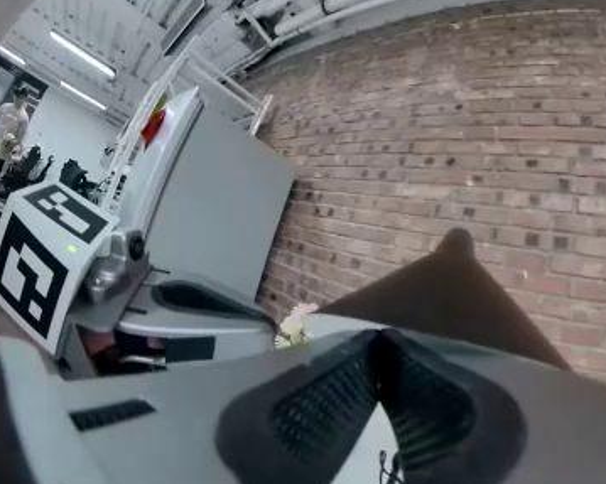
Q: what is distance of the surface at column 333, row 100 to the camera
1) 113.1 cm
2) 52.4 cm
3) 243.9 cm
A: 1
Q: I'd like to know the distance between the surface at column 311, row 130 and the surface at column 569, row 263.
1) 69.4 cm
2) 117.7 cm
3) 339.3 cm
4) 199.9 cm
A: 2
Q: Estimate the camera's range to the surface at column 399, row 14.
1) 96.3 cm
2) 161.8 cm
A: 1
